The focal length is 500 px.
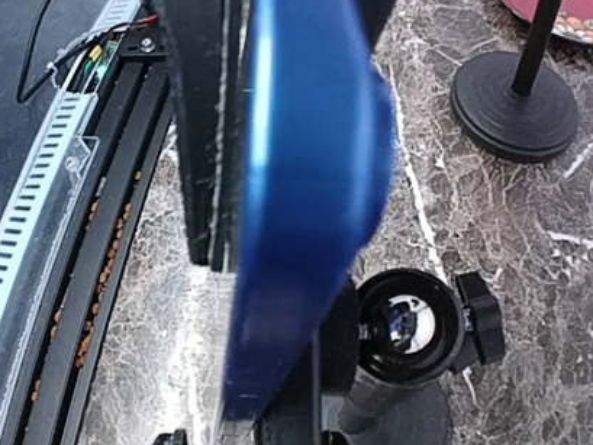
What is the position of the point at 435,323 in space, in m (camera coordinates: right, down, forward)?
(0.031, 0.022, 0.106)

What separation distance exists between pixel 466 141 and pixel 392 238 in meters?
0.105

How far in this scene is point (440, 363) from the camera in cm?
10.2

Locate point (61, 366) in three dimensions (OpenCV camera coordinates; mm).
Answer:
(-159, 100, 304)

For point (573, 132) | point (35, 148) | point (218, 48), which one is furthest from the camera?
point (35, 148)

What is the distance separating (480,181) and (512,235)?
0.048 meters

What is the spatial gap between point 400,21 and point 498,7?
10.9 centimetres

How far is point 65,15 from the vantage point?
0.500m

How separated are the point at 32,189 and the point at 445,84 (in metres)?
0.361

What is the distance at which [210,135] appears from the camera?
2.66 inches

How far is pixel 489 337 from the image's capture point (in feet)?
0.365

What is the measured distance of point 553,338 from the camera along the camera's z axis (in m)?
0.291

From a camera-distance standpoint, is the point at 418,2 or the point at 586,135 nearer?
the point at 586,135

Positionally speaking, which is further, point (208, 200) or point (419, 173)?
point (419, 173)

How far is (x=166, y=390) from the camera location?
11.57 inches

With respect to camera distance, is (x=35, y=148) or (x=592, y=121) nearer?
(x=592, y=121)

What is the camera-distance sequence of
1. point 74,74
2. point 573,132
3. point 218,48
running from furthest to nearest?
1. point 74,74
2. point 573,132
3. point 218,48

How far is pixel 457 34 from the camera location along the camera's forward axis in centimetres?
43.1

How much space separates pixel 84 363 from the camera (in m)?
0.306

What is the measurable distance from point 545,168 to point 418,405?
207 mm

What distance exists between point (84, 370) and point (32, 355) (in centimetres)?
4.4

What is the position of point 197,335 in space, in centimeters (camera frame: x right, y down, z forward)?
(-6.3, 7.3, 31.1)

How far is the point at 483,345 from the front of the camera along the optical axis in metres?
0.111
